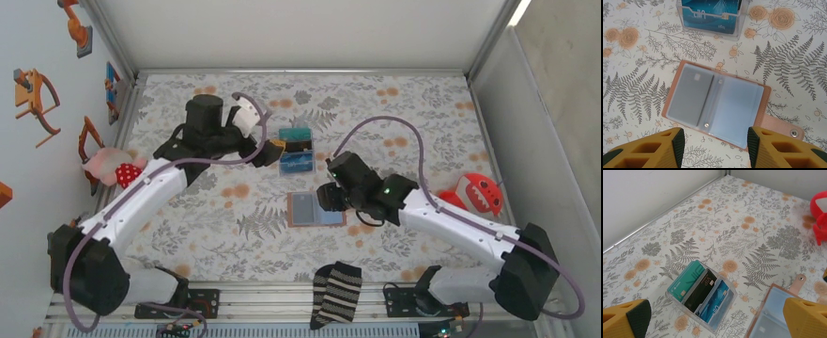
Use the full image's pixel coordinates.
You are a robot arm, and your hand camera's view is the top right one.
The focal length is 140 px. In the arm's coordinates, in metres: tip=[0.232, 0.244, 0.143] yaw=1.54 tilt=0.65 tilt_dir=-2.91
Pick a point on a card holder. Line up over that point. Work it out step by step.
Card holder: at (741, 105)
Going straight down, the gripper lands at: (731, 118)
Error right in the picture ≈ 0.016 m
Error up in the picture ≈ 0.022 m
Picture right, in the arm's axes = (cos(yaw), sin(yaw)) = (cos(1.54), sin(1.54)) = (0.031, 1.000)
Picture up, in the arm's axes = (-sin(yaw), cos(yaw)) = (-1.000, 0.031)
Move = error right * picture right + error up * picture up = 0.016 * (0.031, 1.000) + 0.022 * (-1.000, 0.031) = (-0.022, 0.017) m
Goal = tip + move = (0.232, 0.244) + (-0.022, 0.017) = (0.210, 0.261) m
Distance to move = sqrt((-0.022)^2 + 0.017^2) = 0.028 m
Lined up to begin with (within 0.02 m)? 0.028 >= 0.02, so no
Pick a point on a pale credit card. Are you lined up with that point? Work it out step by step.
Pale credit card: at (690, 96)
Going straight down, the gripper lands at: (731, 118)
Error right in the picture ≈ -0.065 m
Error up in the picture ≈ 0.035 m
Picture right, in the arm's axes = (cos(yaw), sin(yaw)) = (cos(1.54), sin(1.54)) = (0.031, 1.000)
Picture up, in the arm's axes = (-sin(yaw), cos(yaw)) = (-1.000, 0.031)
Move = error right * picture right + error up * picture up = -0.065 * (0.031, 1.000) + 0.035 * (-1.000, 0.031) = (-0.037, -0.064) m
Goal = tip + move = (0.232, 0.244) + (-0.037, -0.064) = (0.195, 0.180) m
Distance to move = sqrt((-0.037)^2 + (-0.064)^2) = 0.074 m
Lined up (within 0.02 m)? 0.074 >= 0.02, so no
